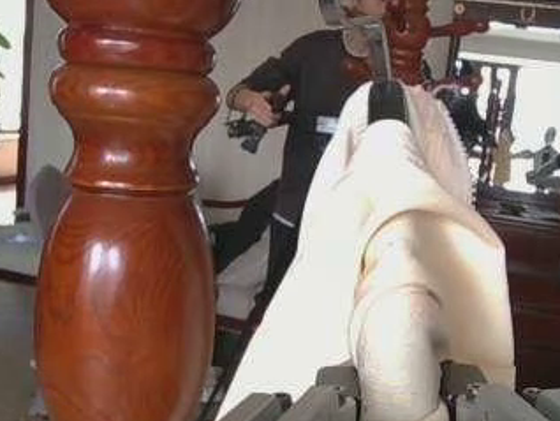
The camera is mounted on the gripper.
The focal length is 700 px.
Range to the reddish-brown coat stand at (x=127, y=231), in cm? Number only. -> 30.7
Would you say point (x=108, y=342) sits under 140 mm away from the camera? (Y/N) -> N.
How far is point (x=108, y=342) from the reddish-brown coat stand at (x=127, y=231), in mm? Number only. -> 48
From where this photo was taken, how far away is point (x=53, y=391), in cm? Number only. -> 32.6
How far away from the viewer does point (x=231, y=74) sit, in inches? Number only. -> 150.3
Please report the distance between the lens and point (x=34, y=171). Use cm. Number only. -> 426.9
